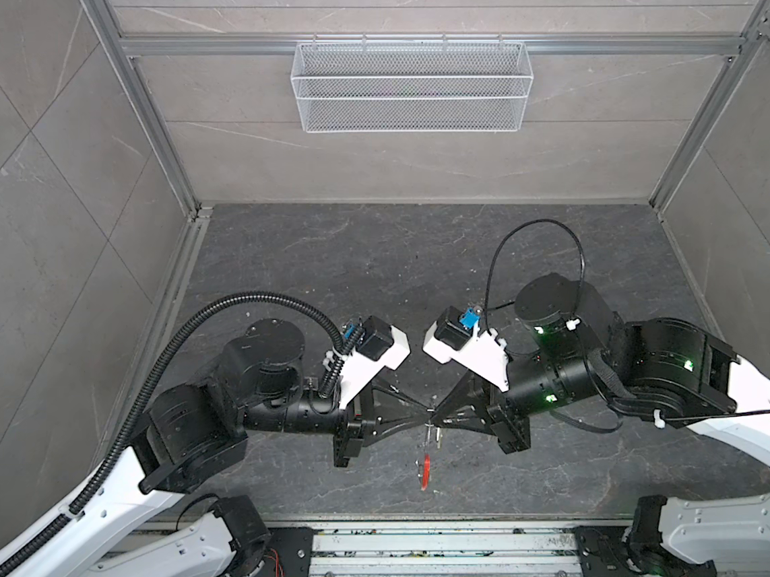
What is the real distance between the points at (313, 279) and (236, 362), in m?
0.672
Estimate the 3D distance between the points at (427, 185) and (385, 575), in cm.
81.6
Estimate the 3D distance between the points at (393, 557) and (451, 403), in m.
0.405
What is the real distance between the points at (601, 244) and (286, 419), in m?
0.904
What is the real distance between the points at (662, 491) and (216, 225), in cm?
106.4
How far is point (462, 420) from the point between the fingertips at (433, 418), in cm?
3.4
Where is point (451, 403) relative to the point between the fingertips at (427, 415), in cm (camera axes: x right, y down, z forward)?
2.4, -2.2, -2.6
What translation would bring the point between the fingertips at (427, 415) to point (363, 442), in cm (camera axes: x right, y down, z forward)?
-6.9, 2.1, -2.3
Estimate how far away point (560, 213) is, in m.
1.213
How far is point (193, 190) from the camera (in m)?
1.232
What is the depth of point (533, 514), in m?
0.798
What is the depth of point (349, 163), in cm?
117.8
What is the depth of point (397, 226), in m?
1.183
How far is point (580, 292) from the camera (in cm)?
41.9
